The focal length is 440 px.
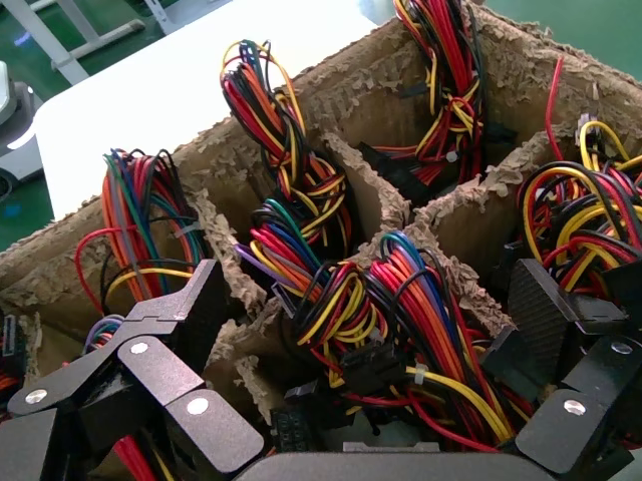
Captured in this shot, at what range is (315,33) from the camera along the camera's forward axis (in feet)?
2.359

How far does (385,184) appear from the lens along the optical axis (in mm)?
210

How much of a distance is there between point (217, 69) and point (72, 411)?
74.2cm

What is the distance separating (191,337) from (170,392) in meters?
0.035

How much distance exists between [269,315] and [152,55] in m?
0.801

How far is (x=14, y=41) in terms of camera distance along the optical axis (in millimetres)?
2629

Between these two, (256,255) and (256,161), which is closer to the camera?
(256,255)

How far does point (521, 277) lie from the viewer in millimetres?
136

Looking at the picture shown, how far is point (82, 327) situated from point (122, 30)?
2.406m

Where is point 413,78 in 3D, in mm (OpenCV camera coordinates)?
(54, -95, 254)

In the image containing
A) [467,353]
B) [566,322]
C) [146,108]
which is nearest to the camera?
[566,322]

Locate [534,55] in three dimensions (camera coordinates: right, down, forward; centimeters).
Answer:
(10.1, -8.8, 20.3)

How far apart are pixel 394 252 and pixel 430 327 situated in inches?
1.18

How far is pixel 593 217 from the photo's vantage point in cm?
16.0

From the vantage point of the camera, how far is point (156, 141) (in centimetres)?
69.0

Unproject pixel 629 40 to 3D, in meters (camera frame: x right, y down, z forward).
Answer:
(1.037, -0.674, 1.423)

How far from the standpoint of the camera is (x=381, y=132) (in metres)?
0.270

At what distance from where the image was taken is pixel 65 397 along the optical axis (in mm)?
87

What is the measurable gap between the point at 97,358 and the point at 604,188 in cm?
16.5

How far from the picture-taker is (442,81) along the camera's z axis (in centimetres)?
22.4

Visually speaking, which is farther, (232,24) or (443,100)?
(232,24)

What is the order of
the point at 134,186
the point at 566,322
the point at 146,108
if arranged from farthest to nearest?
1. the point at 146,108
2. the point at 134,186
3. the point at 566,322

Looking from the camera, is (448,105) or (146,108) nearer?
(448,105)
